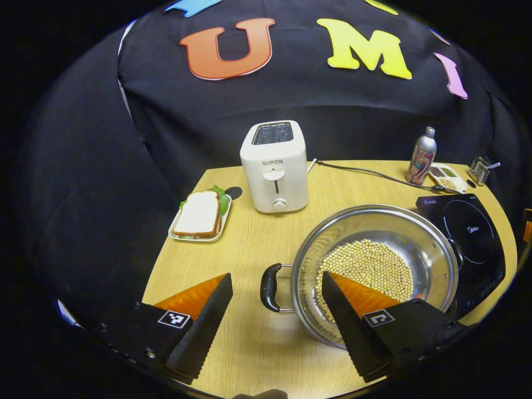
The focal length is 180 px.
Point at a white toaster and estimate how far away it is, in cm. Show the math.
Location: (272, 151)
Edge pixels: (244, 169), (306, 164)
Size in pixels = sqrt((306 - 244)^2 + (169 - 164)^2) = 62 px
Real size ≈ 11.1 cm
Distance from the camera = focal length * real size / size in pixels = 180 * 11.1 / 62 = 32.2 cm
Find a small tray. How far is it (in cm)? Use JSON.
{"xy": [177, 237], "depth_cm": 32.5}
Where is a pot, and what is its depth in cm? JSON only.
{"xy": [383, 223], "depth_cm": 27.0}
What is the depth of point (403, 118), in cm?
52.3
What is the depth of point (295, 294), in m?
0.189
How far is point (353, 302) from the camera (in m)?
0.090
